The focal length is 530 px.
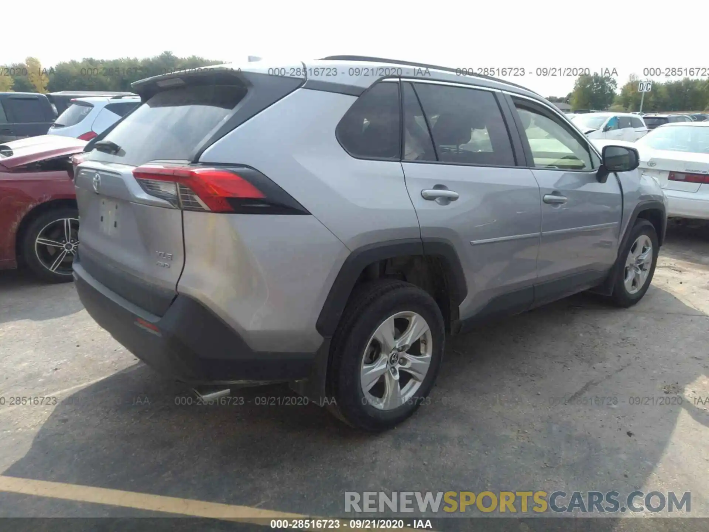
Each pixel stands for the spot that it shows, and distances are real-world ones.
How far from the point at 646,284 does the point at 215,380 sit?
13.7 feet

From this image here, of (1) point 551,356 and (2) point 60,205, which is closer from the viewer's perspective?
(1) point 551,356

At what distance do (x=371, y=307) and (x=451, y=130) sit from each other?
1.18 m

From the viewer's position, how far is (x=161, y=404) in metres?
3.08

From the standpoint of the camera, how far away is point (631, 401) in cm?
322

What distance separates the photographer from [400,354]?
2787 millimetres

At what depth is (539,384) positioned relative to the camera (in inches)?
134

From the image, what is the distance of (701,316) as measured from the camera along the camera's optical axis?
4.52m

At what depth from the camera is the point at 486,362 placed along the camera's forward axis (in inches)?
146

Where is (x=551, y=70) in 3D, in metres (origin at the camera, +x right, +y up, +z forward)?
(2.30, 2.29, 6.16)

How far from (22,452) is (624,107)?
80840mm

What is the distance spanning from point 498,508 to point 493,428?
23.8 inches

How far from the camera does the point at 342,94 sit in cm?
251

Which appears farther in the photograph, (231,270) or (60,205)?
(60,205)

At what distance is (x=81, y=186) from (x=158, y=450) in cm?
145

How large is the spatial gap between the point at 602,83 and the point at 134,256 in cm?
7046

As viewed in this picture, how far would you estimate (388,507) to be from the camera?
2.35 meters

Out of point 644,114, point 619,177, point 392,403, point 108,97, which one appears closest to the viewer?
point 392,403

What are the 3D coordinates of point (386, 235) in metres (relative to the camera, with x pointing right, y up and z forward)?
(0.15, 0.15, 2.52)

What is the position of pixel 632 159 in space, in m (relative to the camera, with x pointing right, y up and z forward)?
(2.06, 0.79, 3.91)

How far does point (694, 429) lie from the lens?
2951 millimetres

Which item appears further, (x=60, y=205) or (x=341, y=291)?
(x=60, y=205)

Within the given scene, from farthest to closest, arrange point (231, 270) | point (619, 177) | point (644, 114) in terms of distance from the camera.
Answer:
1. point (644, 114)
2. point (619, 177)
3. point (231, 270)
